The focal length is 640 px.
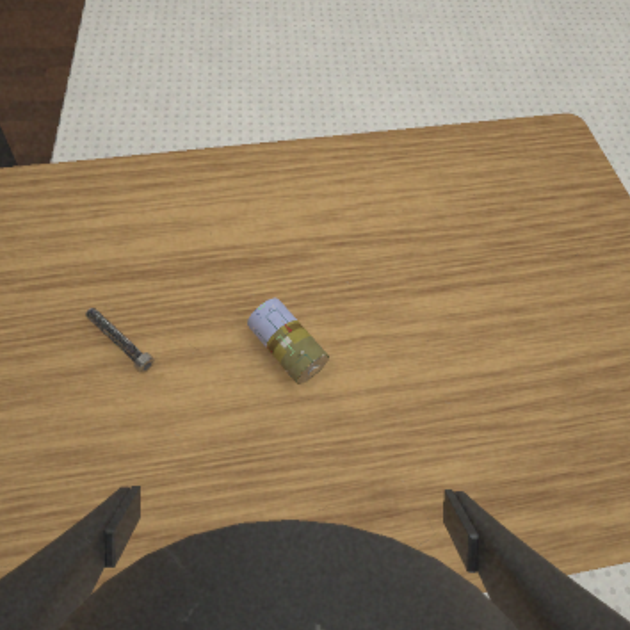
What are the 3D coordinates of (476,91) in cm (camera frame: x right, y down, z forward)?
(14.0, -19.5, 55.0)

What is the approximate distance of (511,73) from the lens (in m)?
0.565

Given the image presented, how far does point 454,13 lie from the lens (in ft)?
1.982

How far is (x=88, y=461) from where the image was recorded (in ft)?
1.207

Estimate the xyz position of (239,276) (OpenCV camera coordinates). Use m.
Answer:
(-0.052, -0.027, 0.437)

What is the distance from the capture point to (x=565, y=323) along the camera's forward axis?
44.0 centimetres

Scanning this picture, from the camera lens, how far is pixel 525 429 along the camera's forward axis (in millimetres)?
400

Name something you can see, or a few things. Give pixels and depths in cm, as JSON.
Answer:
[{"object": "bolt", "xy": [121, 342], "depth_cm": 39.6}, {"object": "battery", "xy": [287, 340], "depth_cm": 38.8}]

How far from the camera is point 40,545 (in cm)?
34.5

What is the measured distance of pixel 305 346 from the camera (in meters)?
0.386

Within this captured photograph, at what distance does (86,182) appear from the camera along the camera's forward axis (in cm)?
46.7

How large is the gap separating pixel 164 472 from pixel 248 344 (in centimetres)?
9.3
